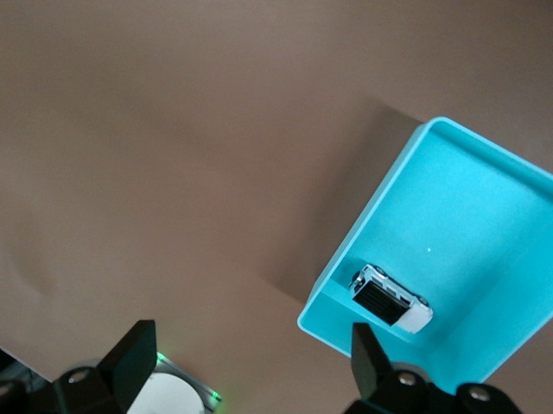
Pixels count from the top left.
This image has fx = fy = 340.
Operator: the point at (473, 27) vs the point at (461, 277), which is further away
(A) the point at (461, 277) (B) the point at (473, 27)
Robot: A
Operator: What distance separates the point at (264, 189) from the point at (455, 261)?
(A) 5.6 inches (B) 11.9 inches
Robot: B
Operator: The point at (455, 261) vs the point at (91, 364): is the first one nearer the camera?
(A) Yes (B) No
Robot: A
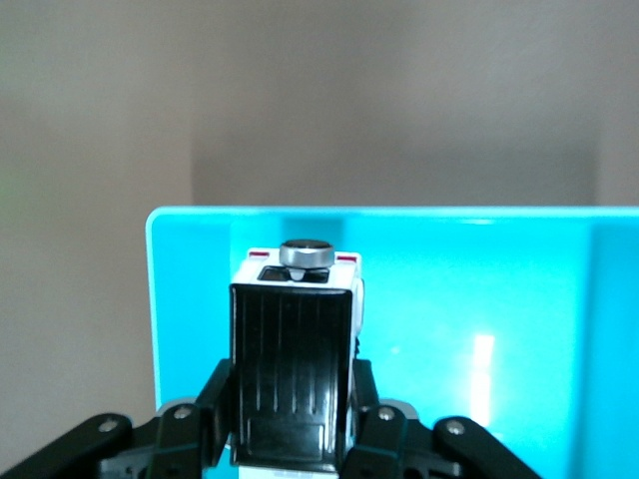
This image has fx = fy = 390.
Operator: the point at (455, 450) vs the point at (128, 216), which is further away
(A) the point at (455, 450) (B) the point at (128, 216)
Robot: B
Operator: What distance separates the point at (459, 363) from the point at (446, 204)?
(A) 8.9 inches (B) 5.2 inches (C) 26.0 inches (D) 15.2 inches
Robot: B
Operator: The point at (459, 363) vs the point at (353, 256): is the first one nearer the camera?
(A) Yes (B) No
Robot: B
